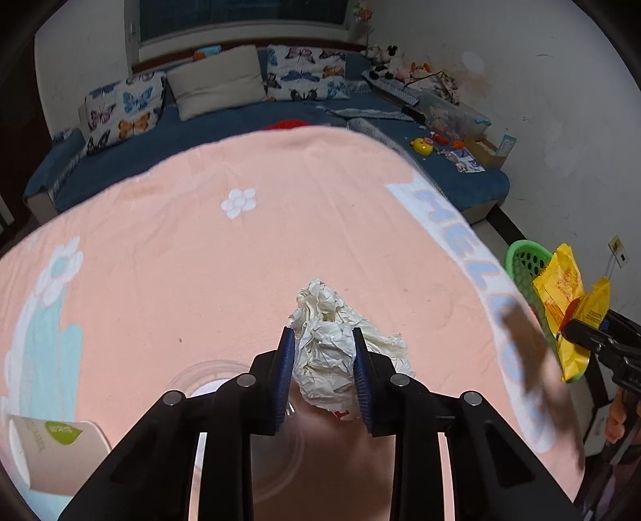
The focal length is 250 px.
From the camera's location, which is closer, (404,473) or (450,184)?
(404,473)

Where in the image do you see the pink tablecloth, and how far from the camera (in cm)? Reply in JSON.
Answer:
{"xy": [200, 261], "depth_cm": 20.0}

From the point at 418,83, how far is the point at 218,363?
1.96 meters

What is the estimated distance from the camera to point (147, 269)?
18.8 cm

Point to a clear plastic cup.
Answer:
(224, 377)

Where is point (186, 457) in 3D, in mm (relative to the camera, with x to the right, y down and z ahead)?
(-39, 54, 49)

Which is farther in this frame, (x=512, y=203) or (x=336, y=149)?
(x=512, y=203)

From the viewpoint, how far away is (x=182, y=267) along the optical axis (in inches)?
7.63

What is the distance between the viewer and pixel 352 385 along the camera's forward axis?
0.11 meters

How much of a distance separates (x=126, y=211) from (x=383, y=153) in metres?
0.37

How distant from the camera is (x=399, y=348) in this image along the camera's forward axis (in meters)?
0.13

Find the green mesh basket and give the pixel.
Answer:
(525, 261)

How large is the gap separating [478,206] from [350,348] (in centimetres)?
126.9

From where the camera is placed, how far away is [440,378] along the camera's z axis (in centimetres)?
16.5

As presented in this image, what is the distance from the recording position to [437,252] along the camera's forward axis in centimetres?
24.1

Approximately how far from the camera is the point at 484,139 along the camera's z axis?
45.60 inches

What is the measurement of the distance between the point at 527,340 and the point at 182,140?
138.5 centimetres

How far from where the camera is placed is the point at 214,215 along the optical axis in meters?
0.23

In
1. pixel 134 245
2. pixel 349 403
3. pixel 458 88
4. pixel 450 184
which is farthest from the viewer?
pixel 458 88

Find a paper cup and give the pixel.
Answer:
[52, 448]

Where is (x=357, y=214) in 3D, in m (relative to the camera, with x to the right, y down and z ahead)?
(0.040, -0.061, 0.254)

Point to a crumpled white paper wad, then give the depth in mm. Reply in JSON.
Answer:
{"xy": [332, 344], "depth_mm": 114}
